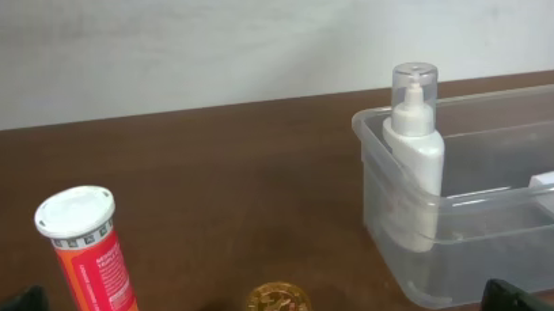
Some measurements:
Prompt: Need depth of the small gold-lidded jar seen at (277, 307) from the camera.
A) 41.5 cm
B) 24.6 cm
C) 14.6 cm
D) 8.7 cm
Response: B) 24.6 cm

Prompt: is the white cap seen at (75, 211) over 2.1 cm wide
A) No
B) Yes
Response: B) Yes

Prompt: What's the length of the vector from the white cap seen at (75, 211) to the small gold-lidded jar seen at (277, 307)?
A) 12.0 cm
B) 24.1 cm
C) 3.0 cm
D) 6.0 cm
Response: A) 12.0 cm

